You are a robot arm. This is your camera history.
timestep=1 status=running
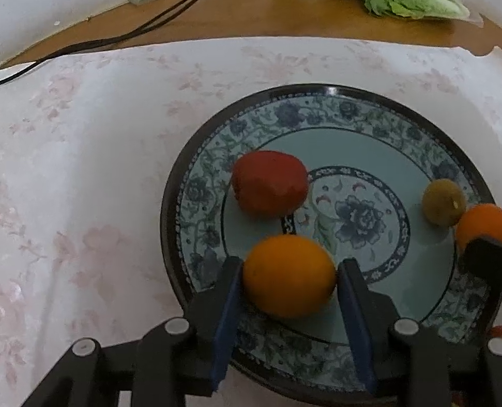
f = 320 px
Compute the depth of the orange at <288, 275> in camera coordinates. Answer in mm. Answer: Maybe 112 millimeters.
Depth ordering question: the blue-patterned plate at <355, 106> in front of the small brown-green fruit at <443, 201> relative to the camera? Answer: nope
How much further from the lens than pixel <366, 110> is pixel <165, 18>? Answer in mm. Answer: My estimate is 96 millimeters.
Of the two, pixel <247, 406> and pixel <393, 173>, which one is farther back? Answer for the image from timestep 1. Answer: The more distant is pixel <393, 173>.
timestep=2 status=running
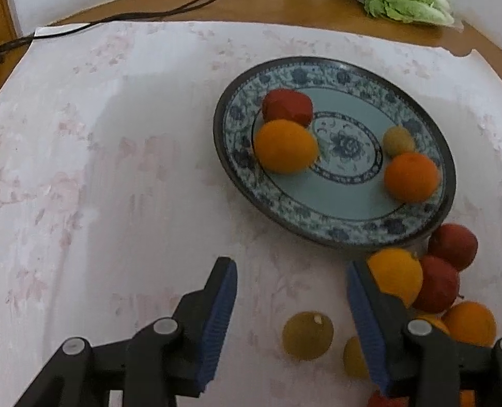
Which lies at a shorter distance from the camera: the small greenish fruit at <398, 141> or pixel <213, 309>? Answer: That would be pixel <213, 309>.
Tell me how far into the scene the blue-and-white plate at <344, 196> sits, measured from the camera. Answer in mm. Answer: The camera is 193 millimeters from the blue-and-white plate at <344, 196>.
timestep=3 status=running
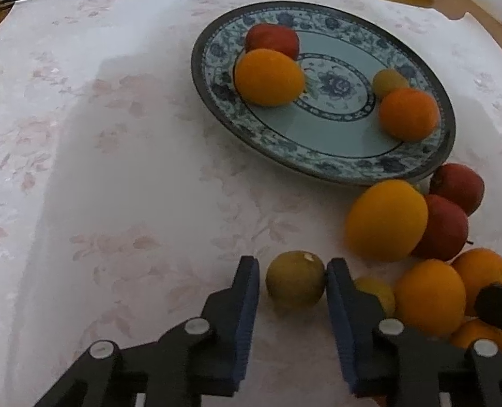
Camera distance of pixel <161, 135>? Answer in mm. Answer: Roughly 162 millimeters.
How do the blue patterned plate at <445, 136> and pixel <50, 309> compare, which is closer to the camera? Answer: Going with pixel <50, 309>.
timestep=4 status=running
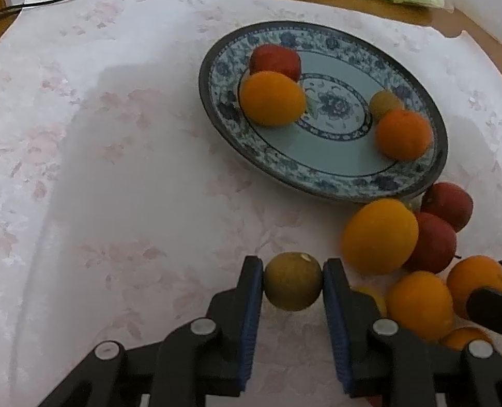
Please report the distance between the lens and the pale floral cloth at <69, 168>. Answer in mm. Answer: Maybe 157 millimeters.
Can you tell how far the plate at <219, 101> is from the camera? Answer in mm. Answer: Maybe 182 millimeters.
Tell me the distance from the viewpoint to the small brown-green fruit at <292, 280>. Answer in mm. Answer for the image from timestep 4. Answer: The depth is 111 millimeters.
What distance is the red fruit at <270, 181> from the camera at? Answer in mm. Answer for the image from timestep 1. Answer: Estimated at 132 millimeters.
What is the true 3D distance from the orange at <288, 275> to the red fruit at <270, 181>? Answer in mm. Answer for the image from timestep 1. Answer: That's roughly 41 millimeters.
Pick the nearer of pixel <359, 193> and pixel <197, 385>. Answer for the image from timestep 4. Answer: Pixel <197, 385>.
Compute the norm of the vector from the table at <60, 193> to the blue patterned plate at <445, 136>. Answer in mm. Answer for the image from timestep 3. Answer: About 222 millimeters, straight-line.
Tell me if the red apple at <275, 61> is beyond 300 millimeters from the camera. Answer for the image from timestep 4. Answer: nope
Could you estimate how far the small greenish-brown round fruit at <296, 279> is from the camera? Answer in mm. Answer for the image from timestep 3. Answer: Looks like 112 millimeters.
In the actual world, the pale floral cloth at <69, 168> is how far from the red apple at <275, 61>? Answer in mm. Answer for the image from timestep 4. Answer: Around 139 millimeters, point to point.
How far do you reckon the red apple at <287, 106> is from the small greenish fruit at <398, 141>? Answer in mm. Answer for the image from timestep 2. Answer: Best guess: 85 millimeters.
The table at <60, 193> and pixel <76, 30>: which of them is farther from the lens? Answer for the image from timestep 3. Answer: Pixel <76, 30> lies farther out.
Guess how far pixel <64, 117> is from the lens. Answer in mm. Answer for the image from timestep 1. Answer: 194 millimeters.
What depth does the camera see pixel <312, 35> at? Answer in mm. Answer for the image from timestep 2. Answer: About 314 millimeters from the camera.
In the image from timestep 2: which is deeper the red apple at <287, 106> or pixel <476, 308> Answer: It's the red apple at <287, 106>.
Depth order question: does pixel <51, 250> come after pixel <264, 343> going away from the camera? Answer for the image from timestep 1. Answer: yep
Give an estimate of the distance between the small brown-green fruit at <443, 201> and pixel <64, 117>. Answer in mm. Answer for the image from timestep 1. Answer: Somewhere around 246 millimeters.
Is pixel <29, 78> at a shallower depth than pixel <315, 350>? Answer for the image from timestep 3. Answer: nope
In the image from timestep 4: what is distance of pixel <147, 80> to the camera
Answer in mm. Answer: I'd estimate 200 millimeters.
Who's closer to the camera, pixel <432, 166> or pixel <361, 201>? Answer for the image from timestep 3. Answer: The nearer one is pixel <361, 201>.
